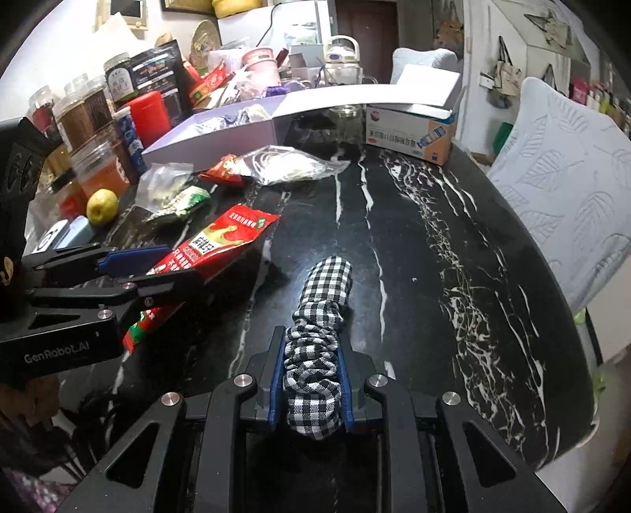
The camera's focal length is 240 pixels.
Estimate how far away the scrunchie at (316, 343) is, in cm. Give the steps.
Physical span ~ 2.4 cm
Edge pixels: (284, 345), (338, 349)
Span in the image = sqrt((338 - 284)**2 + (349 - 345)**2) = 54 px
Depth = focal length * physical span / span in the image = 240 * 2.4 / 54 = 10.7 cm
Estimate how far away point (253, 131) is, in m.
0.276
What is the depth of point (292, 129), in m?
0.393
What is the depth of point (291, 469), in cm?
9.1
